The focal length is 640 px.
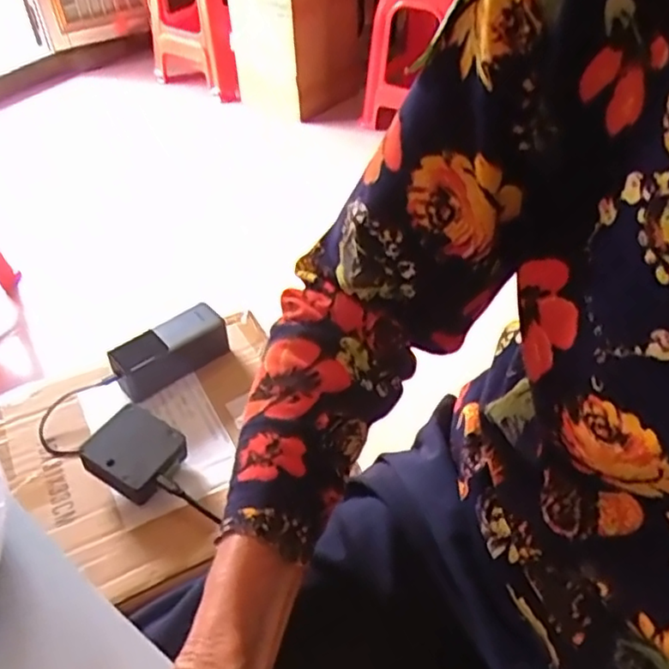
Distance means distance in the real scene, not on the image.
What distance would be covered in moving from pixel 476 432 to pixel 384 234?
0.601 ft

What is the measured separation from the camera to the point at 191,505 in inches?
24.04

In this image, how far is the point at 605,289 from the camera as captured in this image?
0.260m

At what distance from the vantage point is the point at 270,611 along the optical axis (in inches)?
10.48

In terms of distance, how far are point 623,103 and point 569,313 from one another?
9.0cm

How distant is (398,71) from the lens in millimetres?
2153

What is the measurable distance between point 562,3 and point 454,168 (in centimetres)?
8.3

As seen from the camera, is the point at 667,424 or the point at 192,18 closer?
the point at 667,424

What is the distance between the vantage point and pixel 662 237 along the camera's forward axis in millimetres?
225

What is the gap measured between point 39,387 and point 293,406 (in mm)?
529

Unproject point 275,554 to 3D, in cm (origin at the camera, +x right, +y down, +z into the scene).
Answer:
(-2.6, 9.6, 27.8)

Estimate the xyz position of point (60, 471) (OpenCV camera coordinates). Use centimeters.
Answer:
(-28.3, 14.1, 65.8)

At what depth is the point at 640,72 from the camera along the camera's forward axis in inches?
8.97

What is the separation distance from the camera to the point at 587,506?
0.329 meters

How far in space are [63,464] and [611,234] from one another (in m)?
0.593

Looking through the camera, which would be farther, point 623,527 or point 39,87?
point 39,87

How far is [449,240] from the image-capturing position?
0.316 metres

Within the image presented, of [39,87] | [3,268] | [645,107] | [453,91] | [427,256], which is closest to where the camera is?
[645,107]

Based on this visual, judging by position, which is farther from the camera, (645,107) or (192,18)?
(192,18)

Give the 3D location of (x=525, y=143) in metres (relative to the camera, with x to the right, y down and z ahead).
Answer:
(0.083, -0.083, 0.278)

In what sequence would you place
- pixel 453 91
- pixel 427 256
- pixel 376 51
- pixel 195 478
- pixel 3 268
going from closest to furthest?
pixel 453 91 < pixel 427 256 < pixel 195 478 < pixel 3 268 < pixel 376 51

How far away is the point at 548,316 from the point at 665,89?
0.109 meters

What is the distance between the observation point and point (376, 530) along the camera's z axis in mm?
432
